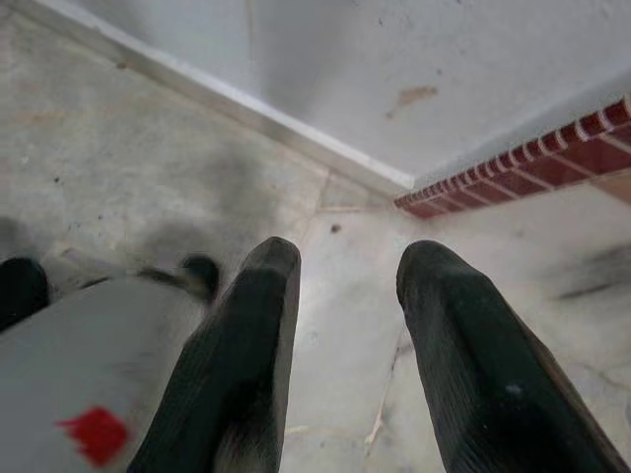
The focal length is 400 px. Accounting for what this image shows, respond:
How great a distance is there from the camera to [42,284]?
2.010 feet

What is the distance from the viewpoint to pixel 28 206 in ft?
2.043

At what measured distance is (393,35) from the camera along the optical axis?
0.310 m

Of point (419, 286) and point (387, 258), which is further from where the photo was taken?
point (387, 258)

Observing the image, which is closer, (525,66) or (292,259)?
(292,259)

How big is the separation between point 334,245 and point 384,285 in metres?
0.108

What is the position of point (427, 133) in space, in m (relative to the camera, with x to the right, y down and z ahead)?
(0.128, -0.108, 0.435)

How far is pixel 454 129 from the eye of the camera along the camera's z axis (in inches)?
15.76

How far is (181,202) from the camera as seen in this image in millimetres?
647

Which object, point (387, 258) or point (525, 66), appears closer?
point (525, 66)

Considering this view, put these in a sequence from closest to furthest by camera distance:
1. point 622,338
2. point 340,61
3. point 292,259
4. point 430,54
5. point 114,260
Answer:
point 292,259
point 430,54
point 340,61
point 114,260
point 622,338

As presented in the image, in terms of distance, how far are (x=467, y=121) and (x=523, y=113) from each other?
6.0cm

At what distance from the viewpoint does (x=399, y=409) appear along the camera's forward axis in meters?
0.670

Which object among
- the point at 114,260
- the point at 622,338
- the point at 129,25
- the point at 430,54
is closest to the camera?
the point at 430,54

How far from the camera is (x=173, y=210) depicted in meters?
0.645

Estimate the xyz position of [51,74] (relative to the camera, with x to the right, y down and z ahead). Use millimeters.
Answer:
(-411, -252, 638)

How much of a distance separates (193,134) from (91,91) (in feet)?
0.574

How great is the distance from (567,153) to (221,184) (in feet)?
1.612

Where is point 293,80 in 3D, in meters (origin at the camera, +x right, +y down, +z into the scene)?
(-0.020, -0.176, 0.462)

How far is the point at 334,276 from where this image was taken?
0.667 metres

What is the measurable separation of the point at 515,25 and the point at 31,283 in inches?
26.78

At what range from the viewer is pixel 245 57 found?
0.460m

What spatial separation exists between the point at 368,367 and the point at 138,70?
610 mm
